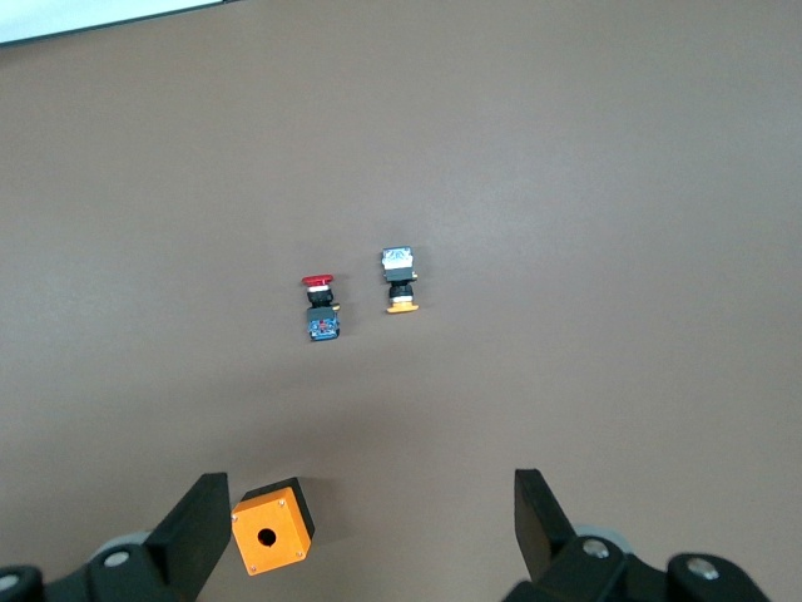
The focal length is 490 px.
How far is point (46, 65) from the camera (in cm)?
59.4
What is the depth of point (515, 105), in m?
0.589
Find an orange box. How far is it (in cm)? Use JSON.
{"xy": [271, 521], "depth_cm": 56.0}
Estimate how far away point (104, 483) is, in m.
0.622
